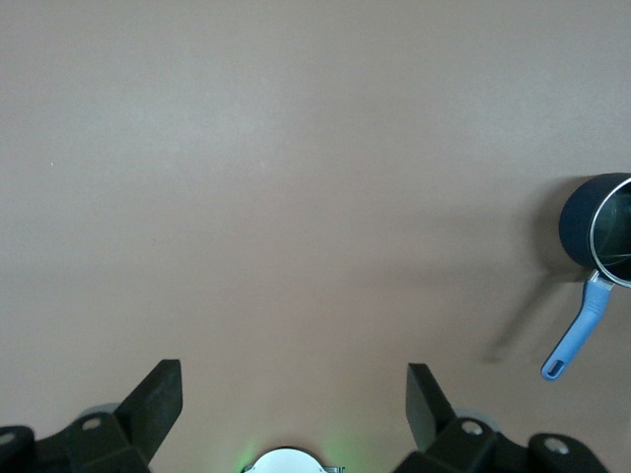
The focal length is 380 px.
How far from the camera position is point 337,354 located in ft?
2.232

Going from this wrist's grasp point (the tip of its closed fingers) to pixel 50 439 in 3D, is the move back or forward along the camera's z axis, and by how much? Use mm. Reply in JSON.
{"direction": "back", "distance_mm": 59}

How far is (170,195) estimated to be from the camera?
635mm

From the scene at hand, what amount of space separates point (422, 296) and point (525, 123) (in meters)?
0.319

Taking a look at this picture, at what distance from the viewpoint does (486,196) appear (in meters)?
0.617

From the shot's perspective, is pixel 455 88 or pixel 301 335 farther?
pixel 301 335

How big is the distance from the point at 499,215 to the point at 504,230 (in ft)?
0.087

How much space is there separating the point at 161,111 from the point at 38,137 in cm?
21.2

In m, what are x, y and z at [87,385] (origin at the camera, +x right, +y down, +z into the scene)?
(-0.434, 0.272, 0.711)

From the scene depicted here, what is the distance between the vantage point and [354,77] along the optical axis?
23.17 inches

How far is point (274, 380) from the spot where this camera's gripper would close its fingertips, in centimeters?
56.9

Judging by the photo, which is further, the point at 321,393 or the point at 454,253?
the point at 321,393

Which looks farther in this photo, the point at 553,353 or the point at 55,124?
the point at 55,124

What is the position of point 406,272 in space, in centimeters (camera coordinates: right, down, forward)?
(14.9, 5.4, 64.6)

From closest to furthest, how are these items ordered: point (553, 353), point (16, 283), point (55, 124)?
point (553, 353) < point (55, 124) < point (16, 283)

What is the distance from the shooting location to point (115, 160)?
0.626 metres

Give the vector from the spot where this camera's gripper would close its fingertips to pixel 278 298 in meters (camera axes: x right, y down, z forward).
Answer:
(-0.059, 0.037, 0.499)

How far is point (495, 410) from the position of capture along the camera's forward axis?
0.692 m

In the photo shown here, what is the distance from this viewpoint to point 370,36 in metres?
0.576

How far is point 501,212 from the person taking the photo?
0.621 metres

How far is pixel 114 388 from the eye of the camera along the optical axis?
2.331 feet

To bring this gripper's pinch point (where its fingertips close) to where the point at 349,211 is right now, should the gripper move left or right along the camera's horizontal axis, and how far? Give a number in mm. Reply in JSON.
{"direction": "right", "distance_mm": 61}

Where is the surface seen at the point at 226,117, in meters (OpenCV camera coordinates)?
(-0.147, -0.196, 0.607)

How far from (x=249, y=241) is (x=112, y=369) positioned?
359 millimetres

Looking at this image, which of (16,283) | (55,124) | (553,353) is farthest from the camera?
(16,283)

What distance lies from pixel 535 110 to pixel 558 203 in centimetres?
15.3

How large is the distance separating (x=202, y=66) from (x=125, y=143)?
178mm
